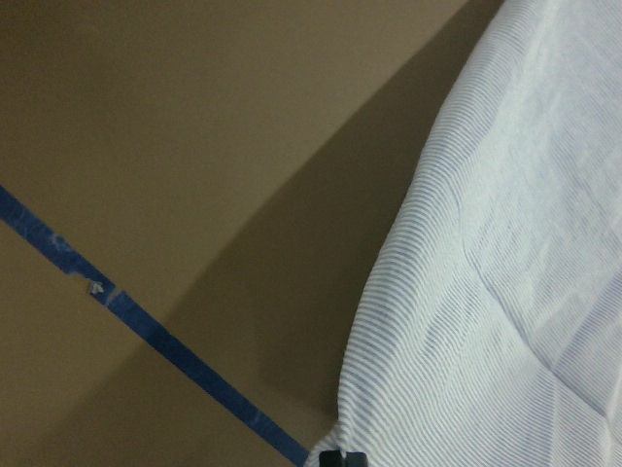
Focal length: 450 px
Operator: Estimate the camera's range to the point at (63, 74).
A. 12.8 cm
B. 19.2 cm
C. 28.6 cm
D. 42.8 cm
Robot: B
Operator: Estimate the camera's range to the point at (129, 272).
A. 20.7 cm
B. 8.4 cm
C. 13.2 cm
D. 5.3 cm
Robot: A
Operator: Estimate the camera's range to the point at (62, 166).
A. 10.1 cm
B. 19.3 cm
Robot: B
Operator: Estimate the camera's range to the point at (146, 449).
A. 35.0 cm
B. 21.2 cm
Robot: B
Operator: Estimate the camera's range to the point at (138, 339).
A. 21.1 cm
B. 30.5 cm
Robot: A
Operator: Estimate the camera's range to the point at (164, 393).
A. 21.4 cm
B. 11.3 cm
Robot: A
